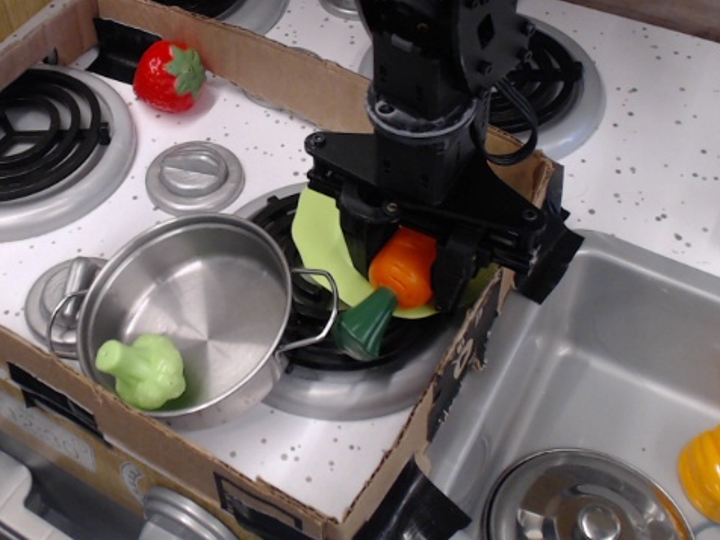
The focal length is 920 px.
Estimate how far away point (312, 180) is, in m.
0.40
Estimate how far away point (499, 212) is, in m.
0.35
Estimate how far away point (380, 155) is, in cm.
35.0
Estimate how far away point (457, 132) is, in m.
0.32
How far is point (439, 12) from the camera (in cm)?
27.5
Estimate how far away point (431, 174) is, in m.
0.34
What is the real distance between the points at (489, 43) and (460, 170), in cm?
7.1
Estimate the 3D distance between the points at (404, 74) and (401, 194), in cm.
6.4
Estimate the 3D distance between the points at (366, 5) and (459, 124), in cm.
5.3
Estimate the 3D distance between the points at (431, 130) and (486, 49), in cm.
3.6
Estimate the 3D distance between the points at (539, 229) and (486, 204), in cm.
2.2
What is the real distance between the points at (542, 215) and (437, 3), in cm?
11.4
